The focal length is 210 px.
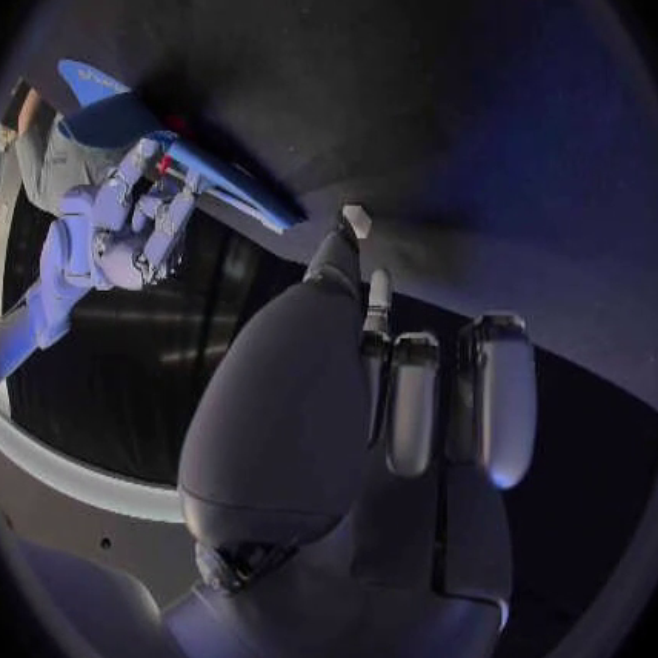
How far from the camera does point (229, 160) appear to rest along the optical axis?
0.466 feet

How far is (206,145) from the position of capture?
0.408 ft

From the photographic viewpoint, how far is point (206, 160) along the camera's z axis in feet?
0.373

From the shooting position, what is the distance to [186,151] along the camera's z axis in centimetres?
10.4

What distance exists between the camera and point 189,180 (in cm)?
14.1
